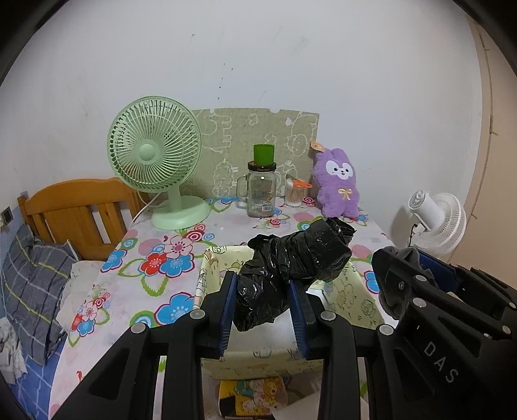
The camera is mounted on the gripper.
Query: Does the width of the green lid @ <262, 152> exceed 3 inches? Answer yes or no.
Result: no
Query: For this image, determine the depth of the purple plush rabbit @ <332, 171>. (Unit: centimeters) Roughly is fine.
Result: 53 centimeters
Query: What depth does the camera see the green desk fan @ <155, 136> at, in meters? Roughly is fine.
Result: 0.32 meters
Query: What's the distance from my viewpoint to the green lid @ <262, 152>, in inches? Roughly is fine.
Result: 18 inches
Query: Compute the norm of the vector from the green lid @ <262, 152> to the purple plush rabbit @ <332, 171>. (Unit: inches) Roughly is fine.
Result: 9 inches
